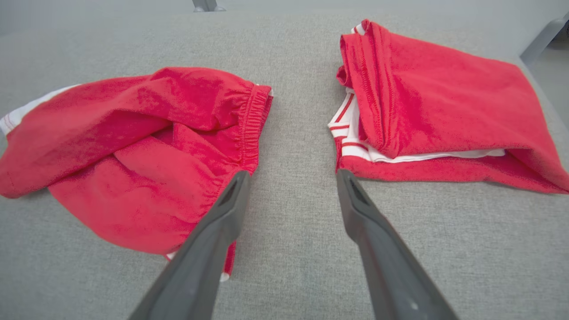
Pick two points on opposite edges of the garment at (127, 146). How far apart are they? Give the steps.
True span ≈ 15.8 cm
Edges: (107, 240), (143, 75)
Apparent span = sqrt((143 - 107)^2 + (240 - 75)^2) = 169 px
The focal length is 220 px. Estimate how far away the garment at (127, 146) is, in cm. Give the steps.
Distance from the camera = focal length * true span / apparent span = 220 * 15.8 / 169 = 20.6 cm
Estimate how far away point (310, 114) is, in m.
0.23
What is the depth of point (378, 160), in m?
0.19
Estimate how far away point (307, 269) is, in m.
0.17
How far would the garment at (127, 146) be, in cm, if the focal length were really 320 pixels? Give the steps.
Distance from the camera = focal length * true span / apparent span = 320 * 15.8 / 169 = 29.9 cm
